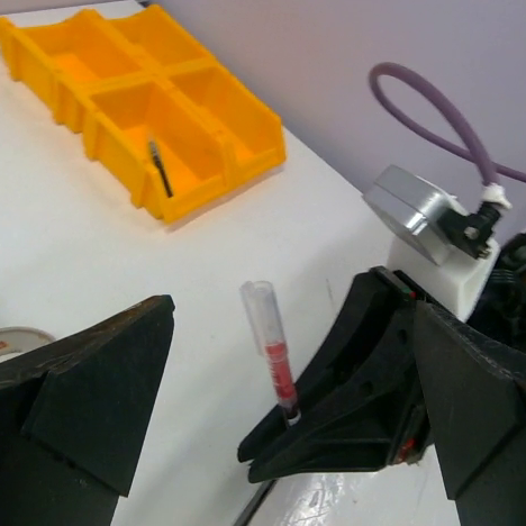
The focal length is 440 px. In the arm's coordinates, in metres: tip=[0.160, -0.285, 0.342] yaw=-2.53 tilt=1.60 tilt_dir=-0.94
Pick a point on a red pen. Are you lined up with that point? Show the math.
Red pen: pixel (259, 295)
Where the gripper would land if lowered vertically: (132, 506)
Offset right in the picture ≈ -0.003 m
Offset up in the picture ≈ 0.022 m
Picture right, in the arm's axes = (cos(yaw), sin(yaw)) = (cos(-2.53), sin(-2.53)) = (-0.819, -0.574)
Picture up, in the arm's axes = (-sin(yaw), cos(yaw)) = (0.574, -0.819)
Move = offset right × picture right + offset up × picture up = -0.003 × (-0.819, -0.574) + 0.022 × (0.574, -0.819) = (0.015, -0.016) m
Goal = tip + move = (0.160, -0.285) + (0.015, -0.016) = (0.175, -0.301) m
Length of the move = √(0.015² + (-0.016)²) = 0.022 m
Lined up (within 0.02 m)? 0.022 ≥ 0.02, so no
